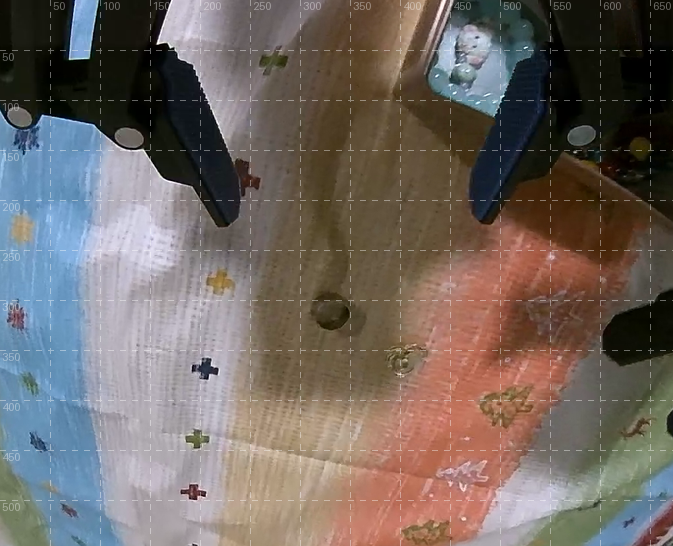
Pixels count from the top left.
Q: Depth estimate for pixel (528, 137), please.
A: 3.1 inches
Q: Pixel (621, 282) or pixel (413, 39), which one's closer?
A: pixel (413, 39)
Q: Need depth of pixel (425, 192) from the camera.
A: 7.6 inches
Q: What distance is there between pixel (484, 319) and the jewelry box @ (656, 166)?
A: 5.2 inches
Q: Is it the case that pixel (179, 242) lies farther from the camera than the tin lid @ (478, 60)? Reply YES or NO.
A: YES
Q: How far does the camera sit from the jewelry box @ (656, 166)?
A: 6.2 inches
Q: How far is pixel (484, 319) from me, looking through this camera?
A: 8.5 inches
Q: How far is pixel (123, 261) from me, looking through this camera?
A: 7.9 inches
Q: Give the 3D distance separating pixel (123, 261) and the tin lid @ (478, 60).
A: 8.2 inches
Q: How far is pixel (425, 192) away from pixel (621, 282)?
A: 5.4 inches
